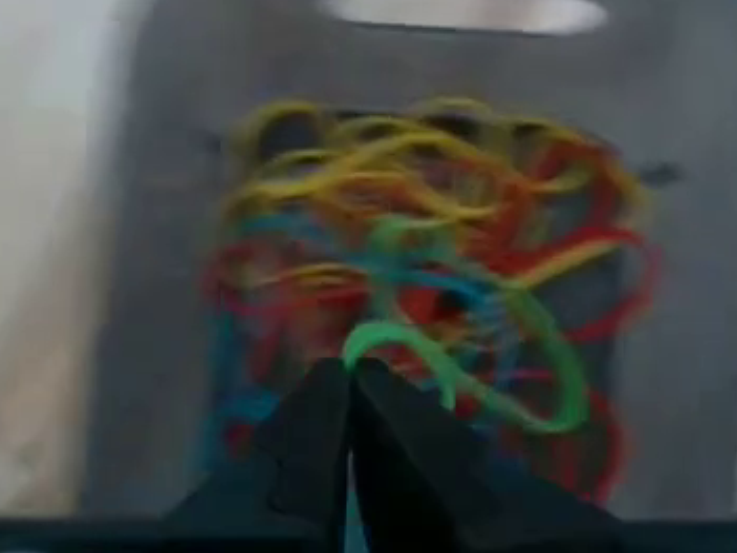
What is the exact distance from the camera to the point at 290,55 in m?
0.217

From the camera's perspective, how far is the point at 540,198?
214 millimetres

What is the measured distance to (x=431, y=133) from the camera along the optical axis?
214 mm

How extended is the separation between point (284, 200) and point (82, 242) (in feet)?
0.223

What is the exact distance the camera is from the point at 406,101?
216mm

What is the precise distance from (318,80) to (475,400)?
4.37 inches

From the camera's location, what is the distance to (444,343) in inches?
8.23

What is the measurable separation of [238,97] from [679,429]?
0.169 m

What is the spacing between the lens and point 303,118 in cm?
21.5

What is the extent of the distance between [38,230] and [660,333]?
0.648 ft

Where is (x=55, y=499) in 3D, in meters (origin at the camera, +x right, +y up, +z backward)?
(-0.101, -0.072, -0.209)

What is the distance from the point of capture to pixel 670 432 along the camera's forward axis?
212mm

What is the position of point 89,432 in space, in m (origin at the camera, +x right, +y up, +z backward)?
(-0.090, -0.050, -0.210)

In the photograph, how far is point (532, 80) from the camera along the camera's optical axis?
21.7 centimetres

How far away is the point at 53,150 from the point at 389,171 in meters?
0.111

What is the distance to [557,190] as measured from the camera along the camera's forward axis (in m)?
0.214

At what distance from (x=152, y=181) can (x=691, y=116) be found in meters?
0.168

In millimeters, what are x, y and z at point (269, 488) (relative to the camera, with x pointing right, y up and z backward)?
(-10, -20, -65)
